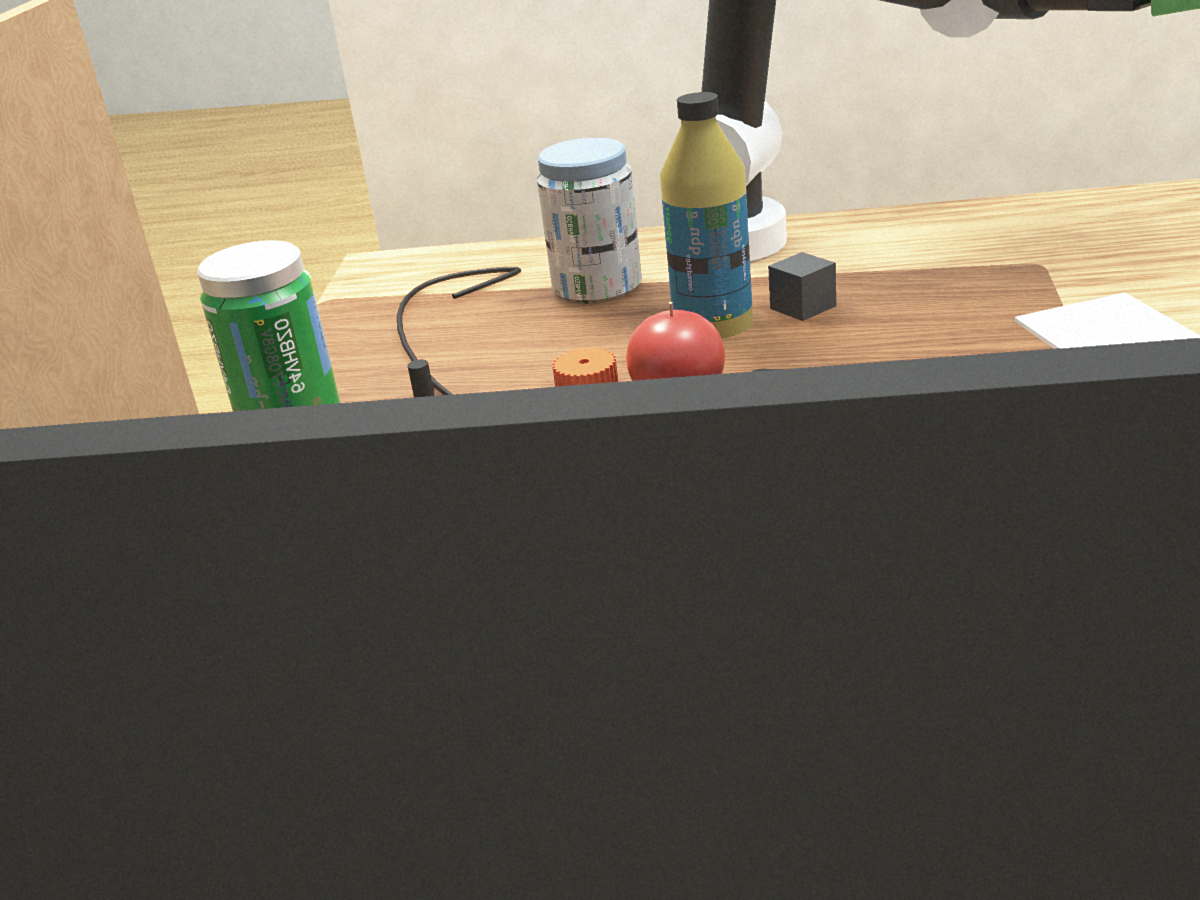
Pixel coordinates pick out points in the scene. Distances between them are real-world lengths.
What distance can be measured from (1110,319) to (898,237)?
245 mm

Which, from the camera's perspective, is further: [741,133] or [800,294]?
[741,133]

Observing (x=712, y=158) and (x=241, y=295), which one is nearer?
(x=241, y=295)

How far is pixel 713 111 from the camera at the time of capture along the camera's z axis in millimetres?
912

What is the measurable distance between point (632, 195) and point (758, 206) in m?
0.13

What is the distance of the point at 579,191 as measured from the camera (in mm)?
1012

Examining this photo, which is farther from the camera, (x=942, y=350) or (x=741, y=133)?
(x=741, y=133)

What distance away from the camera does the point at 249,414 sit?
35.5cm

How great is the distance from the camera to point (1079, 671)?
36.6 centimetres

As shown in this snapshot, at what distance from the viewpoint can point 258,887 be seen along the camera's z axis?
0.43 m

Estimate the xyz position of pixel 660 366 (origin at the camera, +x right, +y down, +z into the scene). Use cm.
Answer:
(4.1, -5.7, 85.4)

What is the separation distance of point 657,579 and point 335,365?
706mm

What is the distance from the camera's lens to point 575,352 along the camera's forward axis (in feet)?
3.07

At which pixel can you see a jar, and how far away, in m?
[266, 327], 0.804 m

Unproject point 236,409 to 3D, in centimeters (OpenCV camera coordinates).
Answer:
(-24.5, -2.7, 84.5)

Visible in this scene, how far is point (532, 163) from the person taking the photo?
136.3cm

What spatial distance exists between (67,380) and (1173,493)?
3.204 feet

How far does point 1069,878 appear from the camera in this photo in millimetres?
408
